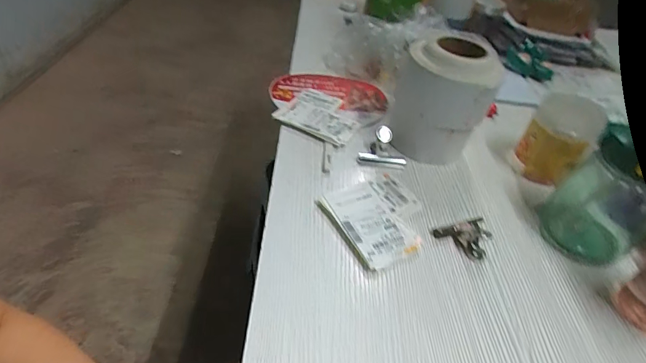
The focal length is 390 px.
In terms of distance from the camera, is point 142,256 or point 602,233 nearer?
point 602,233

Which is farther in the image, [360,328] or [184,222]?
[184,222]

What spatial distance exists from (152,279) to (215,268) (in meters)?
0.181

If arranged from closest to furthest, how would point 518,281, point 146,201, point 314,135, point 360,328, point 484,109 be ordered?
point 360,328 < point 518,281 < point 484,109 < point 314,135 < point 146,201

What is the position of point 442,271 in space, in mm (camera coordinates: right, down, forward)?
(148, 111, 488)

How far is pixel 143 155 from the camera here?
1.573m

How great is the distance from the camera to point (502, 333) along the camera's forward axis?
440 millimetres

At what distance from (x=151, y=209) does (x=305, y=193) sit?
39.48 inches

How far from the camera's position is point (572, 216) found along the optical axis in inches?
22.20

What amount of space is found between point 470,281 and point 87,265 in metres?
1.146

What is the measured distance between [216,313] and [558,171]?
0.903 metres

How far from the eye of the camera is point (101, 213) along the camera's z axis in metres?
1.348

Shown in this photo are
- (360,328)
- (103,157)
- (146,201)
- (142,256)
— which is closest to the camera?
(360,328)

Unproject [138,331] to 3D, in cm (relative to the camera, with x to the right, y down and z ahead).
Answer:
(-49.7, 40.4, 105.8)

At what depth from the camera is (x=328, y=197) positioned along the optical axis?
22.01 inches

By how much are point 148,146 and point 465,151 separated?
130.0 cm

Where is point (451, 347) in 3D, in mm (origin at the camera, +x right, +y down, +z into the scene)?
(138, 177, 419)

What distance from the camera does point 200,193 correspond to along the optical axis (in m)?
1.420

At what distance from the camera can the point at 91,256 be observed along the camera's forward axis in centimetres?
122.8

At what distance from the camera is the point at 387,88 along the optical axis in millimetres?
864

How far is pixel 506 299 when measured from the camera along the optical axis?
1.561ft

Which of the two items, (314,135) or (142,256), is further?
(142,256)

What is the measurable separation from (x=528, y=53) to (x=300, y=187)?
2.577 feet
